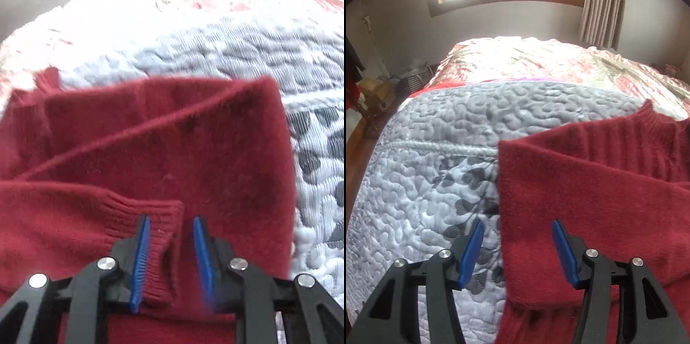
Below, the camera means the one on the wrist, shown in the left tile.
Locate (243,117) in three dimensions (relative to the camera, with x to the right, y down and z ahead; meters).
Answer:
(0.050, -0.038, 0.148)

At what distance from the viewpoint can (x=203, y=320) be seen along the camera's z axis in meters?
0.149

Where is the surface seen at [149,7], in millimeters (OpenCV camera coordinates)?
(-82, -610, 676)

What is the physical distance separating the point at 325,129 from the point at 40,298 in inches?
7.94

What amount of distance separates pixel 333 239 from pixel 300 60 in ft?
0.513

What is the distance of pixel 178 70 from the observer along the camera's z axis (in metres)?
0.192

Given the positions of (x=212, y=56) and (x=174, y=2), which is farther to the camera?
(x=174, y=2)

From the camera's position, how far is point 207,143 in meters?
0.162

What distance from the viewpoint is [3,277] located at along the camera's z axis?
0.669 feet

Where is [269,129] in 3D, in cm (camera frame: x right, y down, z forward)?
(6.7, -2.9, 14.3)

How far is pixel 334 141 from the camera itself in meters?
0.143

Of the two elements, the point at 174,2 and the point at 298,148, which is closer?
the point at 298,148

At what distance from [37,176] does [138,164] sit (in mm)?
124

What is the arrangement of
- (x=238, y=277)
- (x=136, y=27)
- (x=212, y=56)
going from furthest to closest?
(x=136, y=27), (x=212, y=56), (x=238, y=277)

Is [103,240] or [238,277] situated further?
[103,240]

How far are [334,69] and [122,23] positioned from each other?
757 millimetres

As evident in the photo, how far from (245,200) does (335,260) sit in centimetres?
9.7

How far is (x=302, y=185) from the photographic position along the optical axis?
0.487 feet

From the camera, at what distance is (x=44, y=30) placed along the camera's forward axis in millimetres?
790

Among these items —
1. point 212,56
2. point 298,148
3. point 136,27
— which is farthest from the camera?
point 136,27

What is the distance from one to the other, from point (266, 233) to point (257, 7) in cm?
73.7

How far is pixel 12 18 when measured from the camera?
1129mm

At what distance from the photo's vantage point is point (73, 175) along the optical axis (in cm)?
19.6
